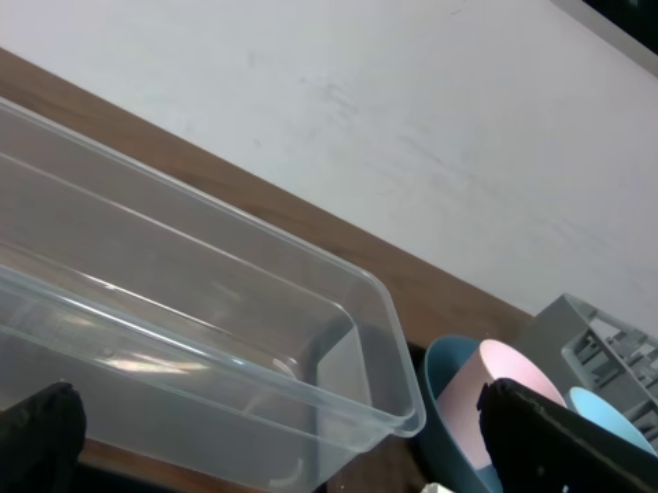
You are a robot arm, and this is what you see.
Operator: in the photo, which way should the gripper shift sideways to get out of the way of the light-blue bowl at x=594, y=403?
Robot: Left
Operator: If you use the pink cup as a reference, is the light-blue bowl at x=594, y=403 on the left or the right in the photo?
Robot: Right
